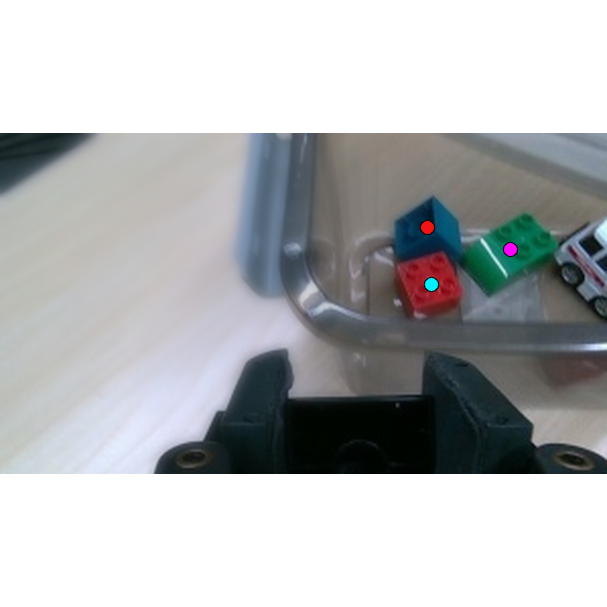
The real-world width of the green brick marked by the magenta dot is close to 3.4 cm.
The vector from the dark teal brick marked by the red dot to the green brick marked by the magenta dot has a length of 5.3 cm.
